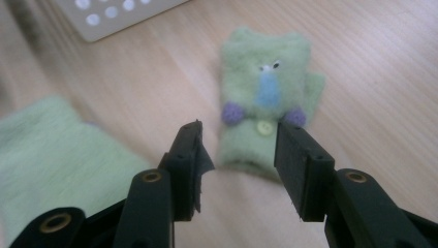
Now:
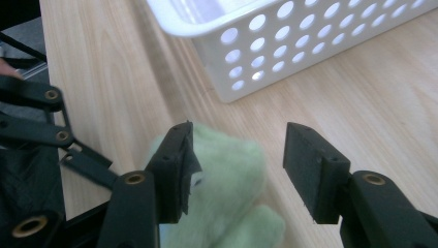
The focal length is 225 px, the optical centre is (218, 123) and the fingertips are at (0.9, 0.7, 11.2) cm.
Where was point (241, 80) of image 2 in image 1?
[94, 13]
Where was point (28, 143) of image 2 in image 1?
out of view
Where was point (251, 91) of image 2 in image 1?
[113, 31]
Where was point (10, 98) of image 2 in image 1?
out of view
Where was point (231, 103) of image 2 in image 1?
[96, 42]
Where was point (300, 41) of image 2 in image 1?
out of view
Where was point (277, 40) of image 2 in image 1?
out of view
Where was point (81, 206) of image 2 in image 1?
out of view
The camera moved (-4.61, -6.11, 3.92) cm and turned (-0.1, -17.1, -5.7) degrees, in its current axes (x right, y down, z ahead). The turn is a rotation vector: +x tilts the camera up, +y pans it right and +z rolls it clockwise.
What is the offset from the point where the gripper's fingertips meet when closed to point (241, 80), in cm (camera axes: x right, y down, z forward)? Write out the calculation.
In image 1: (94, 13)
Lens distortion: small
With the camera's turn undone = (94, 13) rotated by (0.1, 17.1, 5.7) degrees = (181, 16)
Disparity in y = 16 - 80 = -64 px
Pixels from centre = 16 - 123 = -107 px
Depth = (focal length · move down - pixels from centre · move ahead) / disparity = (225 · (-6.11) - (-107) · 3.92) / (-64) = (-1374.75 - (-419.44)) / (-64) = -955.31 / (-64) = 14.9 cm
Right of the camera = (x - centre x) · depth / focal length = (241 - 218) · 14.9 / 225 = 1.5 cm
Down from the camera = (y - centre y) · depth / focal length = (80 - 123) · 14.9 / 225 = -2.8 cm
Offset = (right, down, depth) - fingertips = (1.5, -2.8, 14.9) - (0.9, 0.7, 11.2) = (0.6, -3.5, 3.7) cm
Is that point where the fingertips would close? no
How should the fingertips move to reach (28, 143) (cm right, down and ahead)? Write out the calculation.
In image 1: out of view, so can't triangulate
Estimated depth ≈ 10.7 cm
Right of the camera = (x - centre x) · depth / focal length = (28 - 218) · 10.7 / 225 = -9.0 cm
Down from the camera = (y - centre y) · depth / focal length = (143 - 123) · 10.7 / 225 = 1.0 cm
Offset = (right, down, depth) - fingertips = (-9.0, 1.0, 10.7) - (0.9, 0.7, 11.2) = (-9.9, 0.3, -0.5) cm
Is that point where the fingertips would close? no
